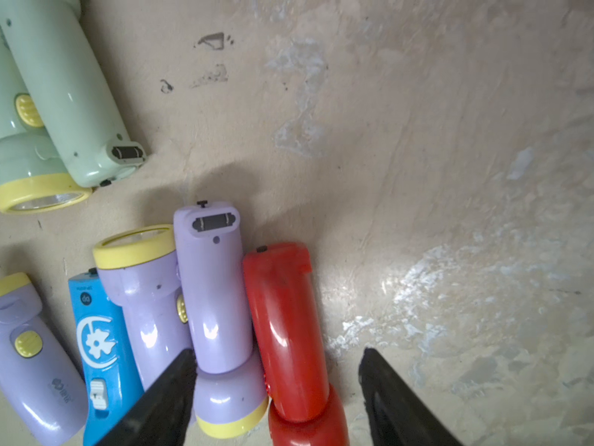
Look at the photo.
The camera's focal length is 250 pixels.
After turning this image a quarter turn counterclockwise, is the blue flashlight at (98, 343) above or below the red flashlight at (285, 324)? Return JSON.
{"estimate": "below"}
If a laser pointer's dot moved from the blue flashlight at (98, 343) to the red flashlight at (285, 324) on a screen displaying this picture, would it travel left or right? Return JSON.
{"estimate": "right"}
